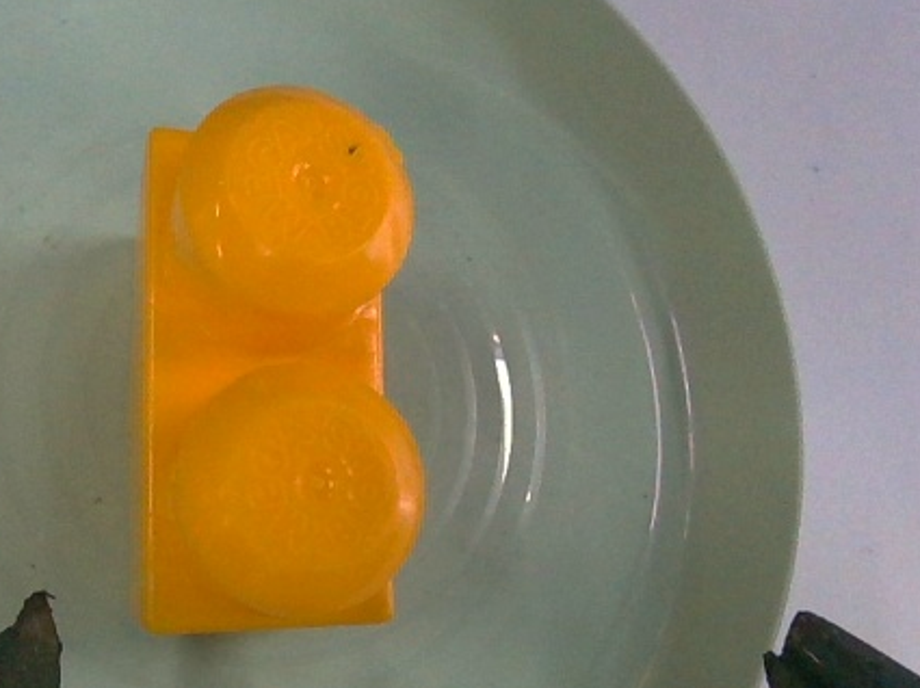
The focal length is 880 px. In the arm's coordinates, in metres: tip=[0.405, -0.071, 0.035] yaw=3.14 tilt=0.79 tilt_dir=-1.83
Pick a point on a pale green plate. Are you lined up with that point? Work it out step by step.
Pale green plate: pixel (661, 358)
Going straight down, the gripper lands at: (326, 662)
Error right in the picture ≈ 0.064 m
Error up in the picture ≈ 0.053 m
Picture right, in the arm's axes = (cos(yaw), sin(yaw)) = (cos(3.14), sin(3.14)) = (-1.000, 0.002)
Picture up, in the arm's axes = (-sin(yaw), cos(yaw)) = (-0.002, -1.000)
Move = error right * picture right + error up * picture up = 0.064 * (-1.000, 0.002) + 0.053 * (-0.002, -1.000) = (-0.064, -0.053) m
New position = tip + move = (0.405, -0.071) + (-0.064, -0.053) = (0.341, -0.124) m
Length of the move = sqrt((-0.064)^2 + (-0.053)^2) = 0.083 m
Lined up (within 0.02 m)? 0.083 >= 0.02, so no
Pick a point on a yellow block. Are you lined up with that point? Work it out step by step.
Yellow block: pixel (273, 379)
Going straight down, the gripper lands at: (326, 662)
Error right in the picture ≈ -0.018 m
Error up in the picture ≈ 0.029 m
Picture right, in the arm's axes = (cos(yaw), sin(yaw)) = (cos(3.14), sin(3.14)) = (-1.000, 0.002)
Picture up, in the arm's axes = (-sin(yaw), cos(yaw)) = (-0.002, -1.000)
Move = error right * picture right + error up * picture up = -0.018 * (-1.000, 0.002) + 0.029 * (-0.002, -1.000) = (0.018, -0.029) m
New position = tip + move = (0.405, -0.071) + (0.018, -0.029) = (0.423, -0.100) m
Length of the move = sqrt(0.018^2 + (-0.029)^2) = 0.034 m
Lined up (within 0.02 m)? 0.034 >= 0.02, so no
